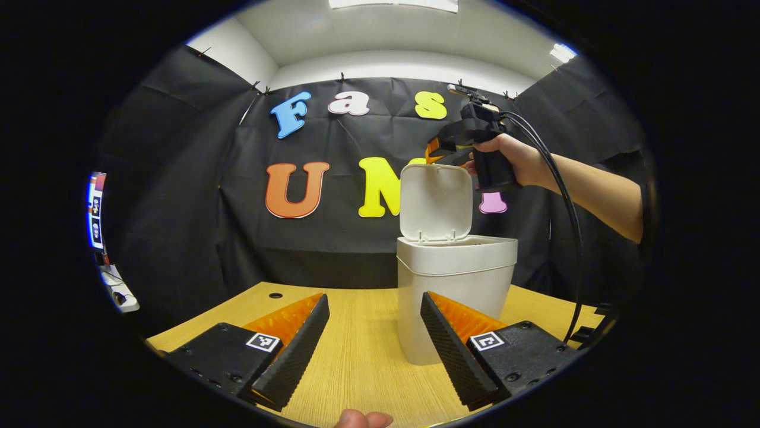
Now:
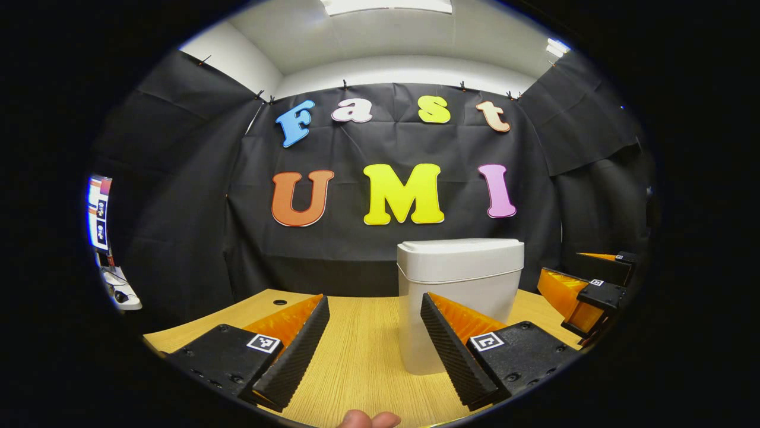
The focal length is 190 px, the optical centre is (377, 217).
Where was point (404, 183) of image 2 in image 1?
[398, 176]
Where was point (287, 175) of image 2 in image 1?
[282, 166]
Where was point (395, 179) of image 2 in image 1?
[390, 172]
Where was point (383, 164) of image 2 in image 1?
[378, 157]
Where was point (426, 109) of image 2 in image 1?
[422, 104]
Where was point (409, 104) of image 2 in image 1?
[406, 99]
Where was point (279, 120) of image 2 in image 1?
[274, 111]
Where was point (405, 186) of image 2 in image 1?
[400, 179]
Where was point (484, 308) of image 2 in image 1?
[479, 301]
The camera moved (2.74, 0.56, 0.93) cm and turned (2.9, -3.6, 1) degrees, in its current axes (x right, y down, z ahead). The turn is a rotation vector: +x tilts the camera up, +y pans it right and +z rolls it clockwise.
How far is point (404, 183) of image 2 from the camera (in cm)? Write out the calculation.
Same point in image 1: (398, 176)
Lens distortion: small
Corrected for the turn = (398, 176) rotated by (-2.9, 3.6, -1) degrees = (409, 185)
Shift in x = 409 - 404 = 5 px, too small to triangulate
Depth ≈ 79.4 cm
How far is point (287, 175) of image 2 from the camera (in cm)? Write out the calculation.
Same point in image 1: (282, 166)
Lens distortion: too large to triangulate
Depth ≈ 81.8 cm
